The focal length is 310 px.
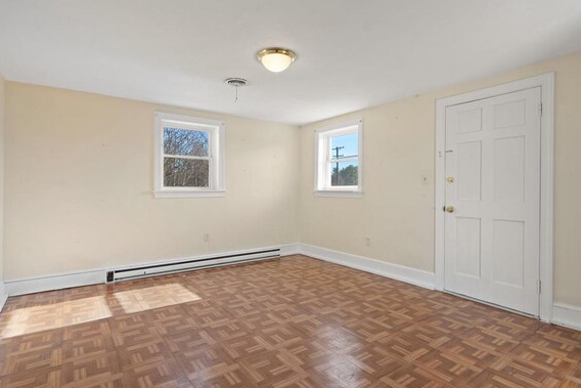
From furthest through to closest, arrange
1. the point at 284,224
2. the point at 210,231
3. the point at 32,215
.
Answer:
the point at 284,224, the point at 210,231, the point at 32,215

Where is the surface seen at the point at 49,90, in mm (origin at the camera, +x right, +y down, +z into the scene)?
(-2751, -1178, 3489)

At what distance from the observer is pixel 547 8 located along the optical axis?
2081 millimetres

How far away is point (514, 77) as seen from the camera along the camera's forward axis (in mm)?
3104

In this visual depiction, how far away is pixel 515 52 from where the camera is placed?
8.98 ft

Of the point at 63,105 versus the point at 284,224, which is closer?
the point at 63,105

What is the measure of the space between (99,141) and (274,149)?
8.73 feet

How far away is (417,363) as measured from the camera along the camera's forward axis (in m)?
2.10

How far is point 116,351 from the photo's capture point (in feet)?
7.18

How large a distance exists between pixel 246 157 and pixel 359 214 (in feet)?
6.61

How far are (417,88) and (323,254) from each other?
2873 mm

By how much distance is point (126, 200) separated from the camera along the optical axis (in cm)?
400

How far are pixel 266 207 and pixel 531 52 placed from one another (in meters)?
3.86

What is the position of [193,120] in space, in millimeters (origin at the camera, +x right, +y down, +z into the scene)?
(-1415, -1074, 4533)

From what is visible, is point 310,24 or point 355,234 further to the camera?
point 355,234

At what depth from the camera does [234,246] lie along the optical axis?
497 centimetres

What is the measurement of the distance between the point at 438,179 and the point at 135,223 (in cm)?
382

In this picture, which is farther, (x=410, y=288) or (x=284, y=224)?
(x=284, y=224)

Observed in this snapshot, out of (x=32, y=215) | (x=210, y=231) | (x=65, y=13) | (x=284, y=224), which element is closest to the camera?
(x=65, y=13)

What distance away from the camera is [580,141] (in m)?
2.72

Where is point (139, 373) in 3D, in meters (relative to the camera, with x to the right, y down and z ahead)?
(-0.95, 1.12, 1.93)

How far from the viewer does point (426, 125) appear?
3839mm

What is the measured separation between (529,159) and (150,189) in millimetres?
4291
